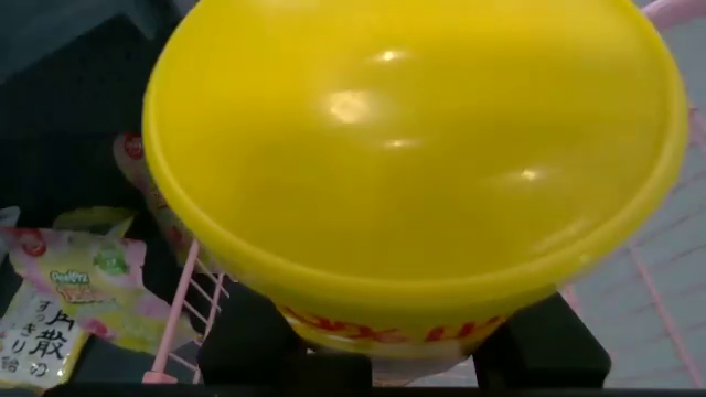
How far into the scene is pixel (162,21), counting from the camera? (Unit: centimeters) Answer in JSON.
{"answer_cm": 33.9}

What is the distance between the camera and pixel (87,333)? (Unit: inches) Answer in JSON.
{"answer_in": 19.6}

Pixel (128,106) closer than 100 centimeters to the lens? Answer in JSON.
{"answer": true}

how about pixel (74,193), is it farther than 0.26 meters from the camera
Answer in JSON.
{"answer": true}

